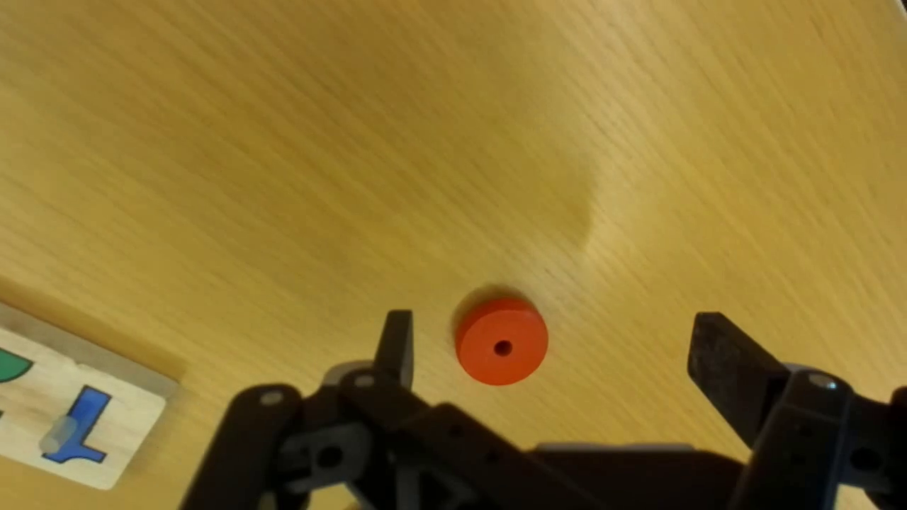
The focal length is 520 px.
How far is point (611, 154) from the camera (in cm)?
18.8
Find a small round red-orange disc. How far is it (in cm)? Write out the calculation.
Location: (502, 331)
Endpoints: (455, 341), (547, 341)
Apparent size = 547 − 455 = 92 px
Physical size ≈ 3.6 cm
Depth = focal length × physical size / apparent size = 520 × 3.6 / 92 = 20.3 cm
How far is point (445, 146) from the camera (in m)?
0.180
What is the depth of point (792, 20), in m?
0.176
